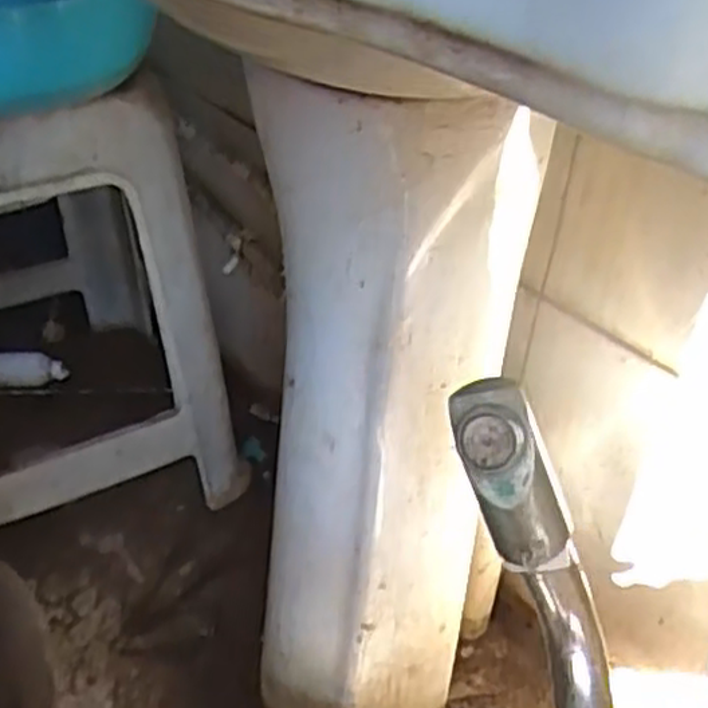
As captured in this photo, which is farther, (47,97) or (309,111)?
(47,97)

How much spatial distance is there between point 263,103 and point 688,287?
1.100 ft

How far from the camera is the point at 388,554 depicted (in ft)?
2.06

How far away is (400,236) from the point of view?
17.77 inches

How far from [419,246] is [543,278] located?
10.35 inches

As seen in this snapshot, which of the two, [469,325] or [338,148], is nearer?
[338,148]

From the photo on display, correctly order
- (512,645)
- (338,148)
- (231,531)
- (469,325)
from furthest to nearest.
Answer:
(231,531)
(512,645)
(469,325)
(338,148)

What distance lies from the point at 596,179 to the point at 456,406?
369 mm

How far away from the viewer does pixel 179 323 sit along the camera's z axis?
34.79 inches

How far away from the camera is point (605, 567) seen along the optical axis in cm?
78.7

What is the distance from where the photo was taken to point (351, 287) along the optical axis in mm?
488

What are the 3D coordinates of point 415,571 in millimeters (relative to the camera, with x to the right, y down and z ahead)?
(45, 160, 657)

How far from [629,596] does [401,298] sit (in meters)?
0.44

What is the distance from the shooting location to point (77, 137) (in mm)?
730

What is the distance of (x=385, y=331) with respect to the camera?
503 mm

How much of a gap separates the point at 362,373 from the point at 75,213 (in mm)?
634

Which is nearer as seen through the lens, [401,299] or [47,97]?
[401,299]

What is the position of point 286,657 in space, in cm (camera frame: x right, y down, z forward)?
(-5.6, 24.9, 73.5)

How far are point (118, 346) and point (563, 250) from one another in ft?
2.38

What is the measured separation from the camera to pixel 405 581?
661 millimetres

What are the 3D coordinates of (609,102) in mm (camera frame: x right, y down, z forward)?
(57, -56, 198)

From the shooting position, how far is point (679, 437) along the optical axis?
691 mm

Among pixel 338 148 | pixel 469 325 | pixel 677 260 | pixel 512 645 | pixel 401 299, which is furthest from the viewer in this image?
pixel 512 645
